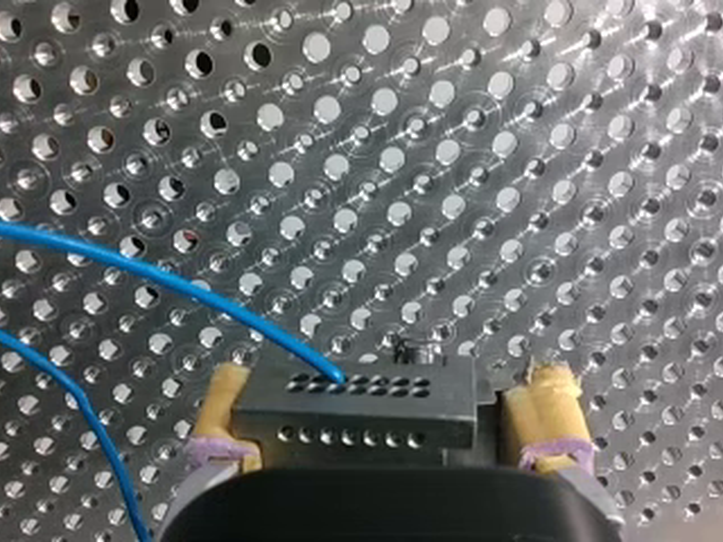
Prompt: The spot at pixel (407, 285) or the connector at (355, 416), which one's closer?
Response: The nearer one is the connector at (355, 416).

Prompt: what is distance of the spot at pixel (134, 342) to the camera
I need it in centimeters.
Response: It's 26.7 cm away.

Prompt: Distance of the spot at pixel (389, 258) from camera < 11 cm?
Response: Nope

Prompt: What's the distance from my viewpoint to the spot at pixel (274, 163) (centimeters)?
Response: I'd say 25.2 cm.

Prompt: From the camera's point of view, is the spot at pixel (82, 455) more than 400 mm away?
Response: Nope

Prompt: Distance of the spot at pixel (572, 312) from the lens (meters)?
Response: That's 0.271 m.

